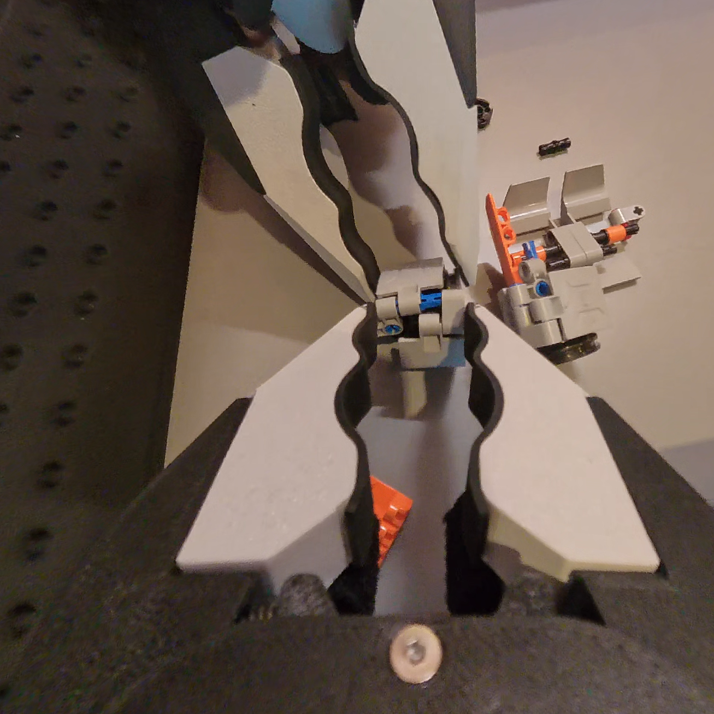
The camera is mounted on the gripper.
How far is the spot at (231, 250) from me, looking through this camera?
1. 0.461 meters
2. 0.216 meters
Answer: 2
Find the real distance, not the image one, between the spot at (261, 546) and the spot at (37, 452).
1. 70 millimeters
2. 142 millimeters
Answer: 2
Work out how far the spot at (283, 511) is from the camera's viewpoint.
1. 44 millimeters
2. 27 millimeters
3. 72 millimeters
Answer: 3
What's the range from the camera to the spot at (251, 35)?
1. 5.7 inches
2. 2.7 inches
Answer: 1
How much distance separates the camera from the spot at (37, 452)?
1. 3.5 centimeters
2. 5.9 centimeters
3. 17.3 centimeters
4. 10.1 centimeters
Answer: 3
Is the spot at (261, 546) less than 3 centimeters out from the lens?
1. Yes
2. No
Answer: 2
